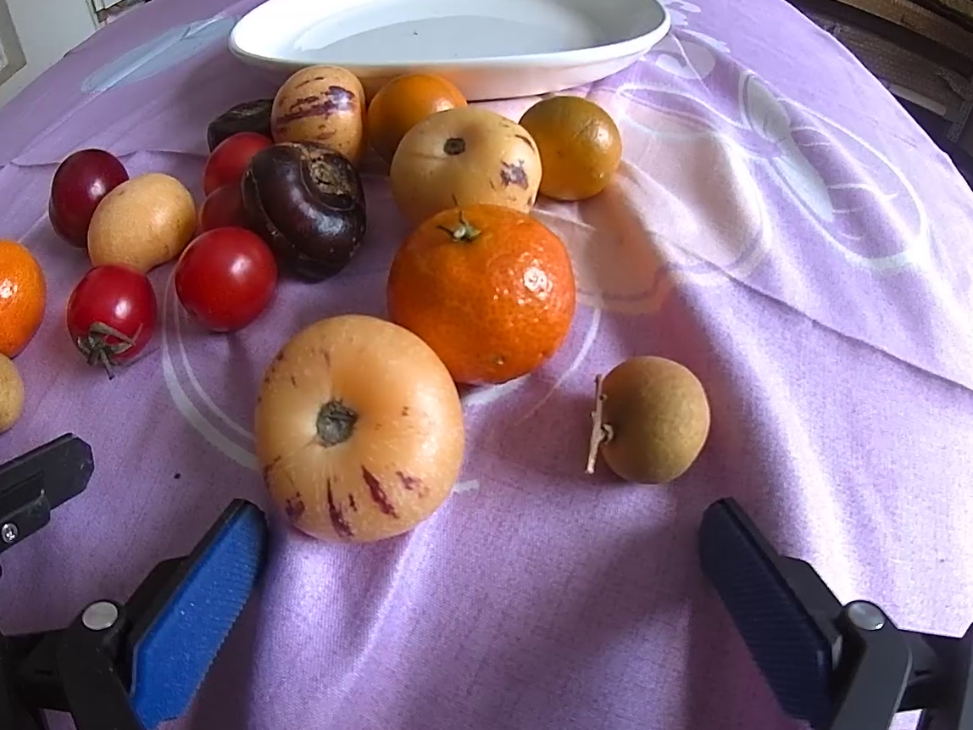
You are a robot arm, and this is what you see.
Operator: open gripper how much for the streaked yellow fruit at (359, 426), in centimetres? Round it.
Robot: Around 4cm
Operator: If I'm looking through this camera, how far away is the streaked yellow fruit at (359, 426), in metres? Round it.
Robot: Around 0.10m
